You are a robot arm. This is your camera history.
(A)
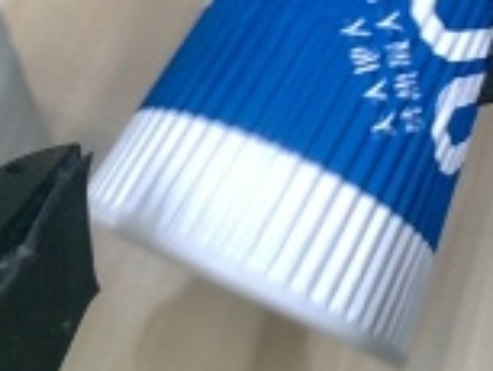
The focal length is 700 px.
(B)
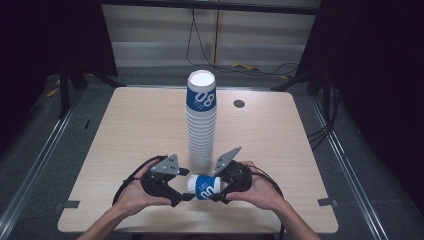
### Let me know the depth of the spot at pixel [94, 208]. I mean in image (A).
5.0 inches.

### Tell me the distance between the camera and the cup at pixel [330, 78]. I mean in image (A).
4.7 inches.

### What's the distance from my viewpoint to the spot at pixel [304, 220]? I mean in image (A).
4.5 inches.

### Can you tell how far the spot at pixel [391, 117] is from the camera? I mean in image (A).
4.7 inches.

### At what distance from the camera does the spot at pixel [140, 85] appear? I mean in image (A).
8.9 inches.

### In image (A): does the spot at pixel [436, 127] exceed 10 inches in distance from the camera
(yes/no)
No.

